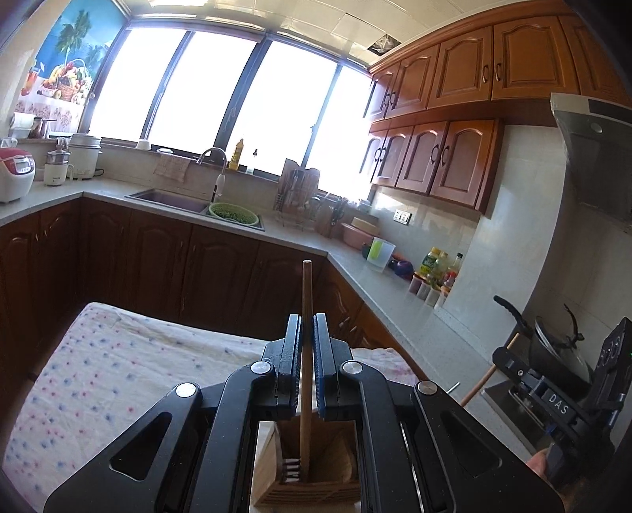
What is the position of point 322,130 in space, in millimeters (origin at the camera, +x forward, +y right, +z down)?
(1781, 152, -1040)

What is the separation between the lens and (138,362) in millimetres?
318

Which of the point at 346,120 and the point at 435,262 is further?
the point at 346,120

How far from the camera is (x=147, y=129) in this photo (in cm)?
142.4

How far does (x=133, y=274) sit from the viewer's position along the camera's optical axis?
109.6cm

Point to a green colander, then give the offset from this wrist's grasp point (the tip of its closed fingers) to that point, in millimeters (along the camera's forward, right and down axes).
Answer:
[233,213], offset (1223, -407, -300)

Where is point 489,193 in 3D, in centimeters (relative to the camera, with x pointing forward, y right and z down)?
(72.8, 72.8, -25.9)

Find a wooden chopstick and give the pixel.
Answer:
[306, 287]

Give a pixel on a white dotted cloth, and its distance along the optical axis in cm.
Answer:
(118, 367), 28.6 cm

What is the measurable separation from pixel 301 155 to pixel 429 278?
133.0 cm

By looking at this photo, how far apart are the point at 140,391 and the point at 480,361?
0.902 m

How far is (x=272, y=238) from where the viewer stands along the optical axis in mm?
1222

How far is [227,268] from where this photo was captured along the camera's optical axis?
1.222 m

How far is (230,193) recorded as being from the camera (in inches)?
62.20

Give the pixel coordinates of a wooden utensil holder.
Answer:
(308, 489)

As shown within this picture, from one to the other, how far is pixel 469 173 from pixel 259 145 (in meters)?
1.459

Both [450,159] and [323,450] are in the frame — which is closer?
[323,450]

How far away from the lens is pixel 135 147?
4.558 ft

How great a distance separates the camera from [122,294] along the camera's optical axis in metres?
1.113

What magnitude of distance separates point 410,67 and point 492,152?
888 mm

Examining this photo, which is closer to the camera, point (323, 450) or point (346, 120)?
point (323, 450)

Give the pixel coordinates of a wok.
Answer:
(553, 351)
